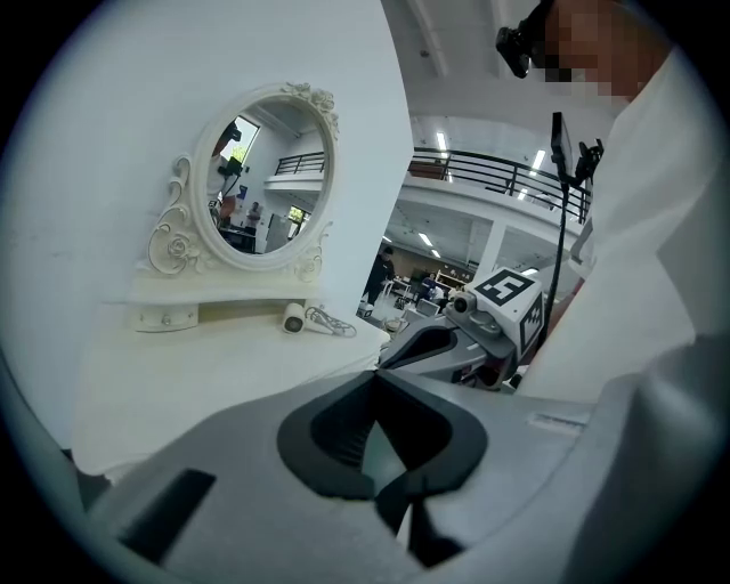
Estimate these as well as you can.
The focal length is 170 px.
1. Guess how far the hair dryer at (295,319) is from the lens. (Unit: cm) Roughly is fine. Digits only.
54
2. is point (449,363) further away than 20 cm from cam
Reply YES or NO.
NO
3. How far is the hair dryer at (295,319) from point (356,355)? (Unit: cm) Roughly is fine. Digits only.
23
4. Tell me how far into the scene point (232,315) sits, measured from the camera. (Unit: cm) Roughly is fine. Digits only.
48
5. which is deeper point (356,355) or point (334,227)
point (334,227)
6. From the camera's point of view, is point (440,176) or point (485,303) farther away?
point (440,176)
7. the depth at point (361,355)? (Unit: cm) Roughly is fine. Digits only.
56
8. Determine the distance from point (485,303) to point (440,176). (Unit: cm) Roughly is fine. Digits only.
384
